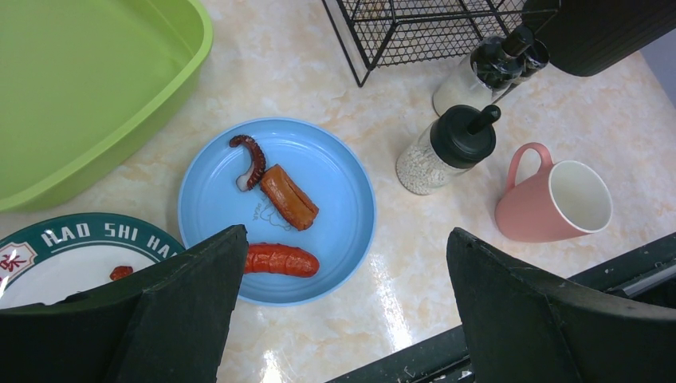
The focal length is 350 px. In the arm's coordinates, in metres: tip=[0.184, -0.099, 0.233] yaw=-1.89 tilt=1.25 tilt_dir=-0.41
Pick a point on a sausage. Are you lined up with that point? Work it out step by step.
Sausage: at (275, 258)
Where the gripper would land if lowered straight down: (289, 286)
Gap right in the image ≈ -0.016 m
Gap up in the image ≈ 0.024 m
Image right, in the arm's axes = (cos(yaw), sin(yaw)) = (cos(-1.89), sin(-1.89)) = (-0.314, -0.949)
Image up, in the arm's axes = (-sin(yaw), cos(yaw)) = (0.949, -0.314)
Move = gap right × image right + gap up × image up = -0.016 × (-0.314, -0.949) + 0.024 × (0.949, -0.314) = (0.028, 0.008) m
Goal = tip + move = (0.184, -0.099) + (0.028, 0.008) = (0.212, -0.091) m
Distance to move = √(0.028² + 0.008²) = 0.029 m
Lined up (within 0.02 m)? 0.029 ≥ 0.02, so no
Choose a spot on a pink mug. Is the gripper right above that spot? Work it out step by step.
Pink mug: at (555, 207)
Where the gripper would land if lowered straight down: (289, 286)
Gap right in the image ≈ 0.253 m
Gap up in the image ≈ 0.074 m
Image right, in the arm's axes = (cos(yaw), sin(yaw)) = (cos(-1.89), sin(-1.89)) = (-0.314, -0.949)
Image up, in the arm's axes = (-sin(yaw), cos(yaw)) = (0.949, -0.314)
Move = gap right × image right + gap up × image up = 0.253 × (-0.314, -0.949) + 0.074 × (0.949, -0.314) = (-0.009, -0.263) m
Goal = tip + move = (0.184, -0.099) + (-0.009, -0.263) = (0.175, -0.362) m
Distance to move = √((-0.009)² + (-0.263)²) = 0.263 m
Lined up (within 0.02 m)? 0.263 ≥ 0.02, so no
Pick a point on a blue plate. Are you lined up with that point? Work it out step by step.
Blue plate: at (322, 167)
Where the gripper would land if lowered straight down: (289, 286)
Gap right in the image ≈ 0.031 m
Gap up in the image ≈ 0.136 m
Image right, in the arm's axes = (cos(yaw), sin(yaw)) = (cos(-1.89), sin(-1.89)) = (-0.314, -0.949)
Image up, in the arm's axes = (-sin(yaw), cos(yaw)) = (0.949, -0.314)
Move = gap right × image right + gap up × image up = 0.031 × (-0.314, -0.949) + 0.136 × (0.949, -0.314) = (0.119, -0.072) m
Goal = tip + move = (0.184, -0.099) + (0.119, -0.072) = (0.303, -0.171) m
Distance to move = √(0.119² + (-0.072)²) = 0.139 m
Lined up (within 0.02 m)? 0.139 ≥ 0.02, so no
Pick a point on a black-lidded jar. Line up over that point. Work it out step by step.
Black-lidded jar: at (453, 144)
Where the gripper would land if lowered straight down: (289, 286)
Gap right in the image ≈ 0.139 m
Gap up in the image ≈ 0.126 m
Image right, in the arm's axes = (cos(yaw), sin(yaw)) = (cos(-1.89), sin(-1.89)) = (-0.314, -0.949)
Image up, in the arm's axes = (-sin(yaw), cos(yaw)) = (0.949, -0.314)
Move = gap right × image right + gap up × image up = 0.139 × (-0.314, -0.949) + 0.126 × (0.949, -0.314) = (0.076, -0.171) m
Goal = tip + move = (0.184, -0.099) + (0.076, -0.171) = (0.260, -0.270) m
Distance to move = √(0.076² + (-0.171)²) = 0.187 m
Already lined up (within 0.02 m)? 0.187 ≥ 0.02, so no
